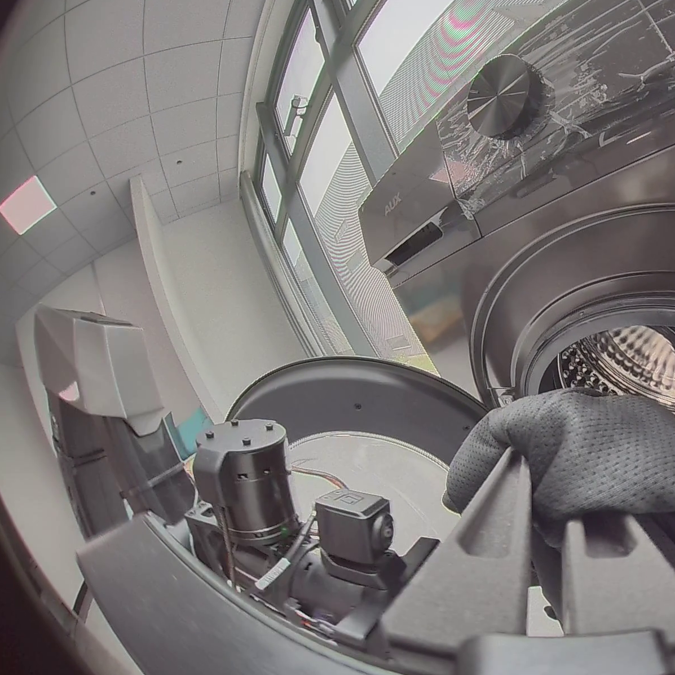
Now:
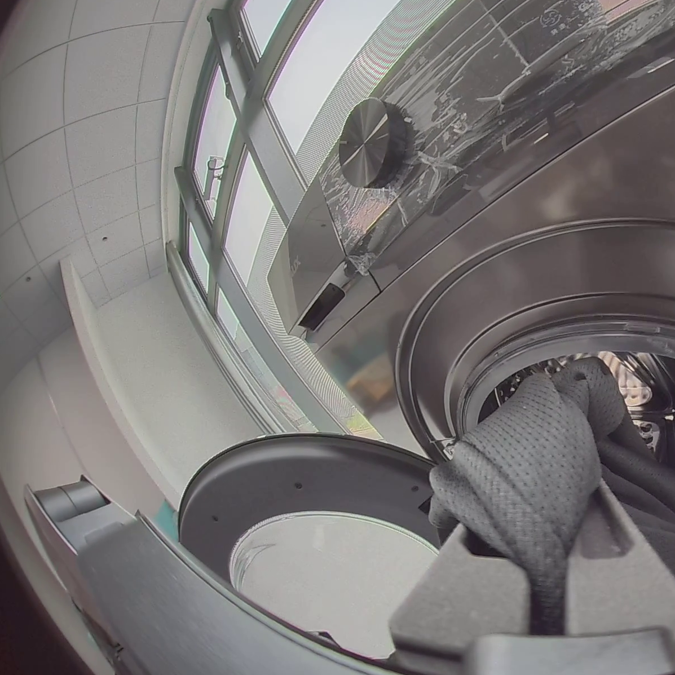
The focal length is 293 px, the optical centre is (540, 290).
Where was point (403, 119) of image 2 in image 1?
[539, 79]
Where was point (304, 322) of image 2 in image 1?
[391, 256]
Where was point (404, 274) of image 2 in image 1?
[509, 224]
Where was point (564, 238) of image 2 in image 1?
[668, 215]
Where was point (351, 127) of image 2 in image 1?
[485, 78]
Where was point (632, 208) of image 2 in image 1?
out of view
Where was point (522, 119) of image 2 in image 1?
[658, 100]
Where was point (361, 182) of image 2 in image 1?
[488, 132]
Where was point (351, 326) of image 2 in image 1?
[439, 266]
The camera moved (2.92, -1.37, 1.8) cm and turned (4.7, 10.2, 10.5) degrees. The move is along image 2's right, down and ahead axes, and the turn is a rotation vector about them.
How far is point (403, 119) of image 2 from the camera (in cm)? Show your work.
Match in image 1: (539, 79)
Lens distortion: too large to triangulate
Depth ≈ 15.6 cm
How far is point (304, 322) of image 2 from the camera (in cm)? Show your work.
Match in image 1: (391, 256)
Lens distortion: too large to triangulate
Depth ≈ 27.8 cm
